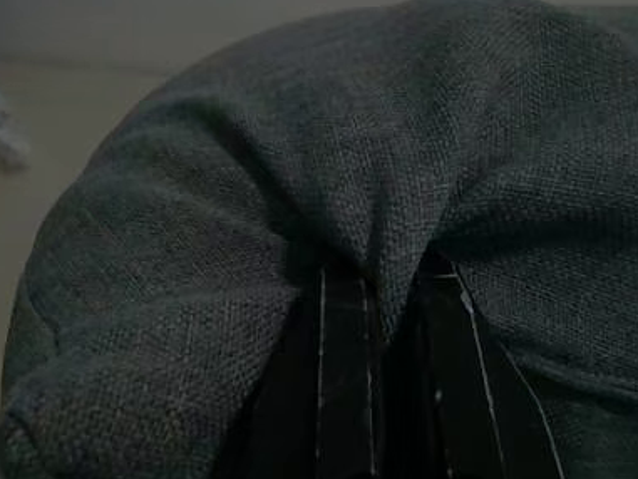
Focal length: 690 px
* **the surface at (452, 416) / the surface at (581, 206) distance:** 4.5 cm
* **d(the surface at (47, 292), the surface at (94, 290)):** 1.1 cm
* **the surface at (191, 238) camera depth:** 11.3 cm
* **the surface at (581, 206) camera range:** 10.0 cm
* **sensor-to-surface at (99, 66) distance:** 89.0 cm
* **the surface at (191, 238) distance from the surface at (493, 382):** 5.7 cm
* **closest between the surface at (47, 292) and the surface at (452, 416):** the surface at (452, 416)
